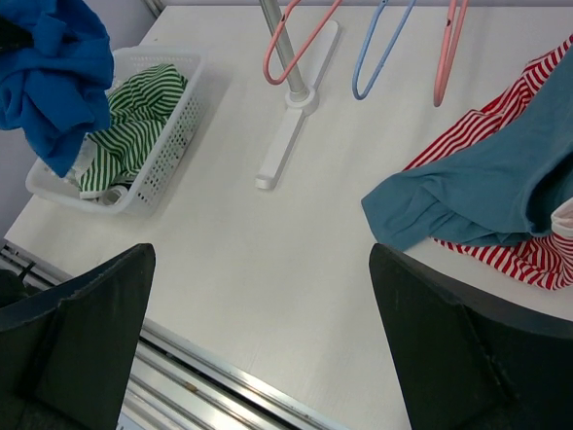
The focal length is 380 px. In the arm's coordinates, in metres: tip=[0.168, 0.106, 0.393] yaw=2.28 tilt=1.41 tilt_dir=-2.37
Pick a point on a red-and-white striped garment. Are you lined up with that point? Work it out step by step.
Red-and-white striped garment: at (539, 262)
Where the gripper would land if lowered straight down: (370, 364)
Offset right in the image ~ 0.205 m
Offset up in the image ~ 0.095 m
Image right, in the arm's axes = (cos(yaw), sin(yaw)) = (cos(2.28), sin(2.28)) = (-0.651, 0.759)
Image up, in the arm's axes = (-sin(yaw), cos(yaw)) = (-0.759, -0.651)
Move = offset right * image right + offset up * image up = 0.205 * (-0.651, 0.759) + 0.095 * (-0.759, -0.651) = (-0.206, 0.094) m
Goal = tip + move = (0.168, 0.106) + (-0.206, 0.094) = (-0.038, 0.200) m
Length of the move = sqrt((-0.206)**2 + 0.094**2) = 0.226 m
Lined up (within 0.02 m)? 0.226 >= 0.02, so no
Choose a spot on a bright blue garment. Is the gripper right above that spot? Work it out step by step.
Bright blue garment: at (49, 85)
Where the gripper would land if lowered straight down: (370, 364)
Offset right in the image ~ -0.299 m
Offset up in the image ~ 0.286 m
Image right, in the arm's axes = (cos(yaw), sin(yaw)) = (cos(2.28), sin(2.28)) = (-0.651, 0.759)
Image up, in the arm's axes = (-sin(yaw), cos(yaw)) = (-0.759, -0.651)
Move = offset right * image right + offset up * image up = -0.299 * (-0.651, 0.759) + 0.286 * (-0.759, -0.651) = (-0.022, -0.413) m
Goal = tip + move = (0.168, 0.106) + (-0.022, -0.413) = (0.146, -0.307) m
Length of the move = sqrt((-0.022)**2 + (-0.413)**2) = 0.414 m
Lined up (within 0.02 m)? 0.414 >= 0.02, so no
